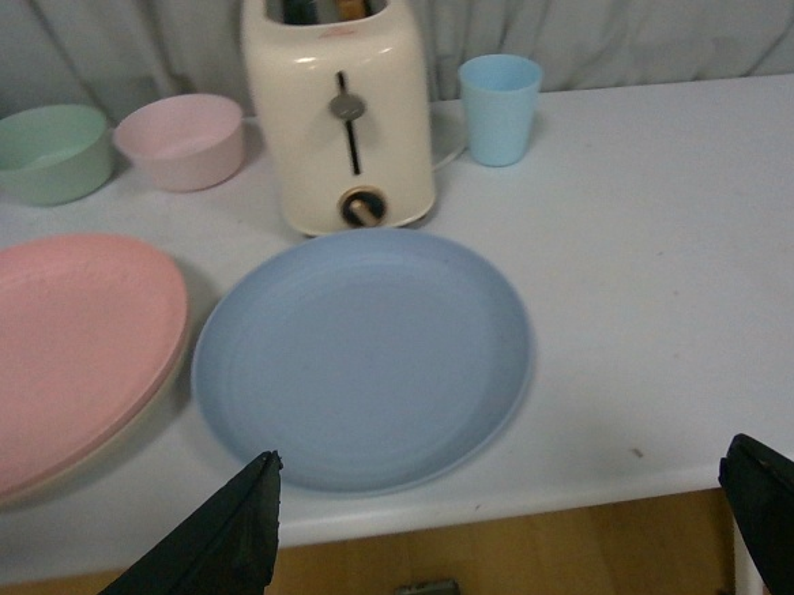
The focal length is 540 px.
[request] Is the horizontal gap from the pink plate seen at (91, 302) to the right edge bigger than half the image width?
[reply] yes
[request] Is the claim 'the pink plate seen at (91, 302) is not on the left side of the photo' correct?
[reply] no
